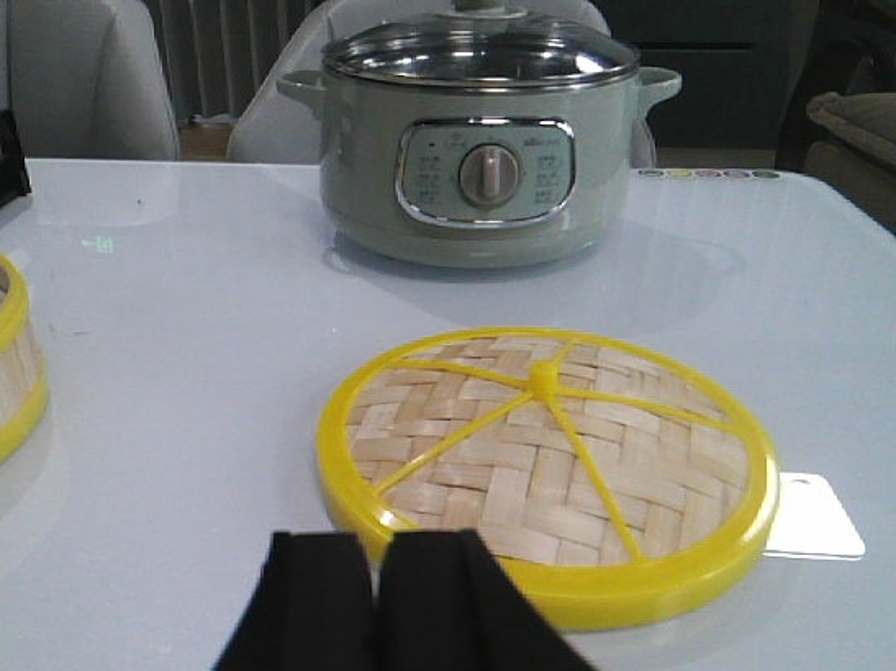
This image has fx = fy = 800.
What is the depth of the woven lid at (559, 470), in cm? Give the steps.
Actual size ≈ 21.0 cm
Opposite edges: (340, 390), (762, 546)
Size in pixels = √((762 - 340)² + (546 - 390)²) = 450 px
Distance from the camera = focal length × actual size / size in pixels = 800 × 21.0 / 450 = 37.3 cm
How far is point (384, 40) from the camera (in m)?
0.658
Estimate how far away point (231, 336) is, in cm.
53.0
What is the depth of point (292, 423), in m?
0.441
